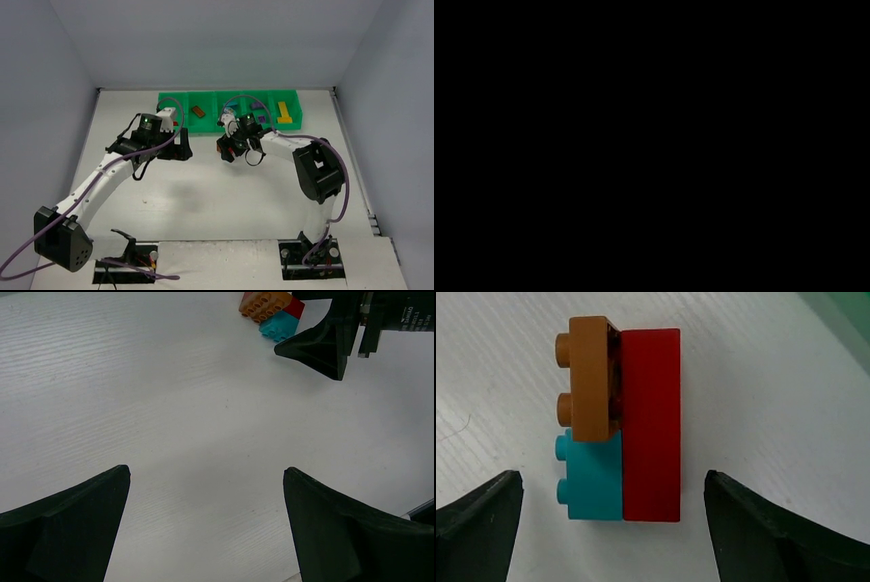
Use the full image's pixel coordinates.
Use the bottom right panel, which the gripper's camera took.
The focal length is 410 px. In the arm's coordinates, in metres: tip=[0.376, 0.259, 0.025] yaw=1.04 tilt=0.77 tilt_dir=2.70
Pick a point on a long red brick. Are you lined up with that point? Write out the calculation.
Long red brick: pixel (653, 425)
Where the gripper would land if it went straight down: (611, 479)
Offset right in the picture ≈ 0.016 m
Offset up in the picture ≈ 0.021 m
Picture right, in the arm's axes = (cos(yaw), sin(yaw)) = (cos(1.04), sin(1.04)) = (0.506, 0.862)
Picture up, in the arm's axes = (-sin(yaw), cos(yaw)) = (-0.862, 0.506)
Move = offset right × picture right + offset up × picture up = 0.016 × (0.506, 0.862) + 0.021 × (-0.862, 0.506) = (-0.010, 0.024) m
New position = tip + move = (0.376, 0.259) + (-0.010, 0.024) = (0.366, 0.283) m
Length of the move = √((-0.010)² + 0.024²) = 0.026 m
Lined up (within 0.02 m)? 0.026 ≥ 0.02, so no
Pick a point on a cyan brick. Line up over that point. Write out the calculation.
Cyan brick: pixel (592, 480)
Where the gripper would land if it went straight down: (611, 479)
Offset right in the picture ≈ -0.005 m
Offset up in the picture ≈ 0.002 m
Picture right, in the arm's axes = (cos(yaw), sin(yaw)) = (cos(1.04), sin(1.04)) = (0.506, 0.862)
Picture up, in the arm's axes = (-sin(yaw), cos(yaw)) = (-0.862, 0.506)
Move = offset right × picture right + offset up × picture up = -0.005 × (0.506, 0.862) + 0.002 × (-0.862, 0.506) = (-0.004, -0.003) m
New position = tip + move = (0.376, 0.259) + (-0.004, -0.003) = (0.372, 0.256) m
Length of the move = √((-0.004)² + (-0.003)²) = 0.005 m
Lined up before moving (within 0.02 m)? 0.005 < 0.02, so yes
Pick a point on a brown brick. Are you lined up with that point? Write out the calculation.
Brown brick: pixel (591, 388)
Where the gripper would land if it went straight down: (611, 479)
Offset right in the picture ≈ 0.000 m
Offset up in the picture ≈ 0.033 m
Picture right, in the arm's axes = (cos(yaw), sin(yaw)) = (cos(1.04), sin(1.04)) = (0.506, 0.862)
Picture up, in the arm's axes = (-sin(yaw), cos(yaw)) = (-0.862, 0.506)
Move = offset right × picture right + offset up × picture up = 0.000 × (0.506, 0.862) + 0.033 × (-0.862, 0.506) = (-0.028, 0.017) m
New position = tip + move = (0.376, 0.259) + (-0.028, 0.017) = (0.348, 0.276) m
Length of the move = √((-0.028)² + 0.017²) = 0.033 m
Lined up (within 0.02 m)? 0.033 ≥ 0.02, so no
